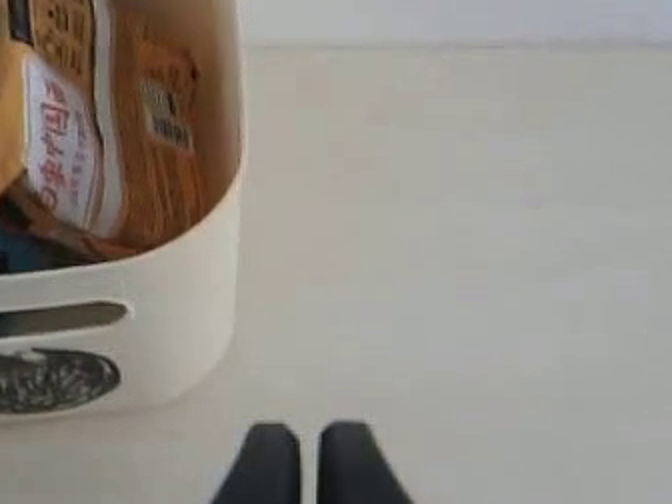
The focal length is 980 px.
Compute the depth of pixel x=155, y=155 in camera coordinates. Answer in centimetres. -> 46.7 cm.
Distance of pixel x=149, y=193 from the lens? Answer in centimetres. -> 44.8 cm.
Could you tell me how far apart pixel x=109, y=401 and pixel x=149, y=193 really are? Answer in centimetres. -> 9.5 cm.
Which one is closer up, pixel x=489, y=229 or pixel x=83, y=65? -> Pixel x=83, y=65.
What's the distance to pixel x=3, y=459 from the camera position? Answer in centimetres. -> 44.6 cm.
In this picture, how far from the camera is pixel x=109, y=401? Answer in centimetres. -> 44.1 cm.
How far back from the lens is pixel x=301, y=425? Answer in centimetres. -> 46.0 cm.
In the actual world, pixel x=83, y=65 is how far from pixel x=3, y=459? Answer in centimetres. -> 18.2 cm.
